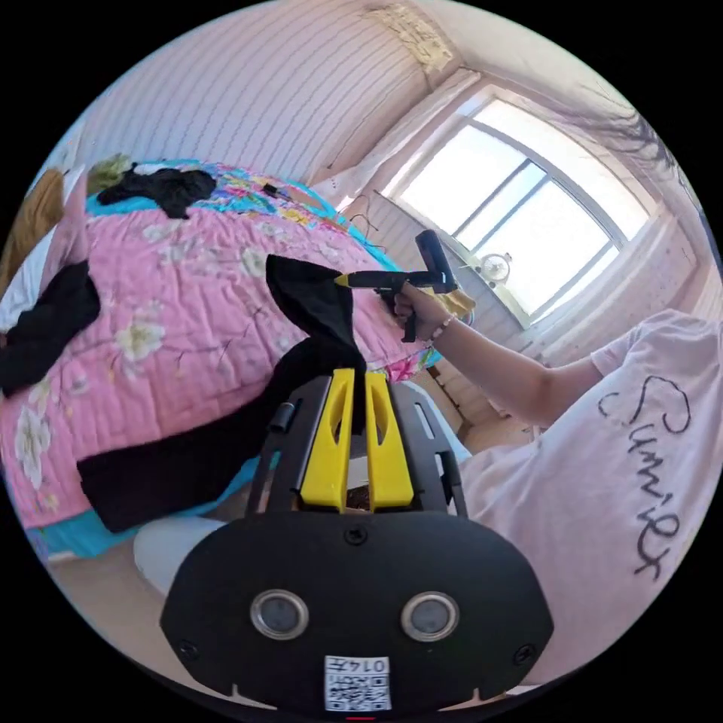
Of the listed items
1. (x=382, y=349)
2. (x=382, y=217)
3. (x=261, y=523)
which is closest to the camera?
(x=261, y=523)

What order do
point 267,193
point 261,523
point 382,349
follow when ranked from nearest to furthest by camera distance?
point 261,523 → point 382,349 → point 267,193

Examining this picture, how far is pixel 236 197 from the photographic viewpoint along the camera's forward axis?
0.769 meters

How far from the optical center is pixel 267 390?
0.377 meters

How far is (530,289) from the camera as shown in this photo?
1484mm

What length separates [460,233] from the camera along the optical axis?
168.9cm

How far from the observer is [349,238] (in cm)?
121.2

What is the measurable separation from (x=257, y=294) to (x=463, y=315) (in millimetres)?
843

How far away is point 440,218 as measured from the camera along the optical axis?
174.3 cm

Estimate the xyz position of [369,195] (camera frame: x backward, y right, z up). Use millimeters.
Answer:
(-1840, 56, 1878)

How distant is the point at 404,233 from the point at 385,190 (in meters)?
0.604

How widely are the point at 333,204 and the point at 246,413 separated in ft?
7.666

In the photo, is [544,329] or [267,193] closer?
[267,193]

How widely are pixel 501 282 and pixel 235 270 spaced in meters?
1.917

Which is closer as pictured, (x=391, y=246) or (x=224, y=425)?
(x=224, y=425)

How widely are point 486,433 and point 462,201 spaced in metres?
2.204

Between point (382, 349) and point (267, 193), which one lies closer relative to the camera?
point (382, 349)

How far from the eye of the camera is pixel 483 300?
1.655 meters

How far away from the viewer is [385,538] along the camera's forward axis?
0.045 m

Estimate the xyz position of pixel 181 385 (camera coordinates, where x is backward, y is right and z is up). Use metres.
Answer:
(-0.279, -0.306, -0.027)

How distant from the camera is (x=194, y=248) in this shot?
45.1cm

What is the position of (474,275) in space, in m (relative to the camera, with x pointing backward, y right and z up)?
(-1.628, 0.971, 0.834)

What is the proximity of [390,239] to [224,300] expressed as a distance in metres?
1.964
